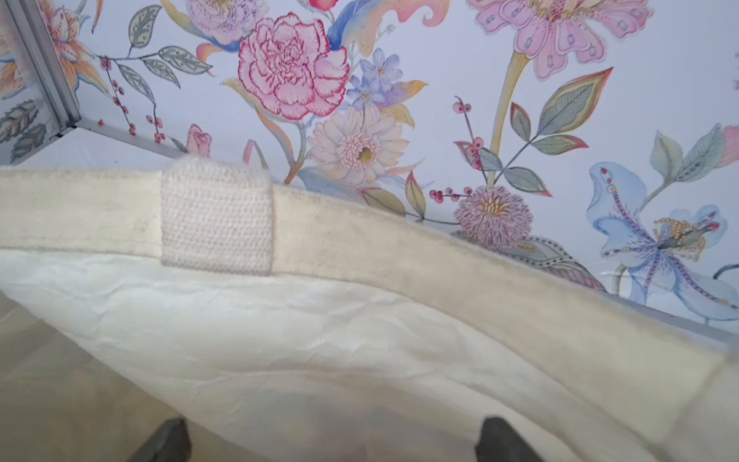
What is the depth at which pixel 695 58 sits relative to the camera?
0.38m

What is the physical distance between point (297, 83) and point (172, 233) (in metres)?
0.40

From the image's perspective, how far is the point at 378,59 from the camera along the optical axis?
1.497 feet

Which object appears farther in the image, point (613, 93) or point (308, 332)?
point (613, 93)

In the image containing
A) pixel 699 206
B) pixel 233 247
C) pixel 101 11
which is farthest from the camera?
pixel 101 11

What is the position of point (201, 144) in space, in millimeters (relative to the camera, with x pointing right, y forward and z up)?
(-266, 619, 128)

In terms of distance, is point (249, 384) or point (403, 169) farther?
point (403, 169)

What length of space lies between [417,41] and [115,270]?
1.247 feet

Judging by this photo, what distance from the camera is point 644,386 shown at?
4.99 inches

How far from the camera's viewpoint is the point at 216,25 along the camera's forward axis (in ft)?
1.61

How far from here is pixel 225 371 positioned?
16.9 cm

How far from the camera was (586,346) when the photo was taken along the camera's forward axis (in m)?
0.13

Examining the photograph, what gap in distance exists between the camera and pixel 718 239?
470 mm

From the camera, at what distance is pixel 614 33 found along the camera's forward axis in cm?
38.0

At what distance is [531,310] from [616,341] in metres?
0.02

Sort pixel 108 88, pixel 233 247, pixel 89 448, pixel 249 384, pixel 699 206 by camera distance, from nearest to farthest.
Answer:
pixel 233 247
pixel 249 384
pixel 89 448
pixel 699 206
pixel 108 88

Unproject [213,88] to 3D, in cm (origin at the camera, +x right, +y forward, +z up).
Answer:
(-22.0, 55.0, 18.6)

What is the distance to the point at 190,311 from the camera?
0.15 m

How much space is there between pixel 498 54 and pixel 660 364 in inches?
14.12

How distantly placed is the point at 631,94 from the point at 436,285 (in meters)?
0.37

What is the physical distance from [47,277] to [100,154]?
22.41 inches

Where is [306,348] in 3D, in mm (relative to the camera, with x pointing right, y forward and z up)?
(-26, 165, -43)

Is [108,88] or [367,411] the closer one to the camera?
[367,411]
